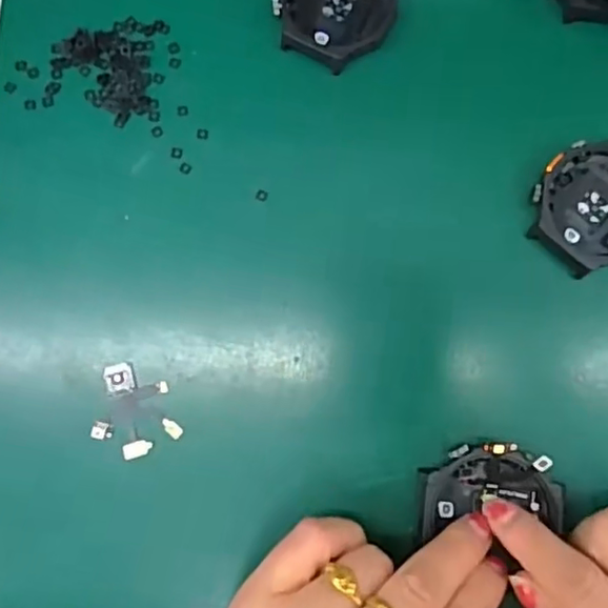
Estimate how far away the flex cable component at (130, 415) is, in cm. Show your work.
Edges: (129, 362), (129, 461)
True size ≈ 3.8 cm
Apparent size = 461 - 362 = 99 px
Focal length ≈ 630 px
Distance = focal length * true size / apparent size = 630 * 3.8 / 99 = 24.2 cm
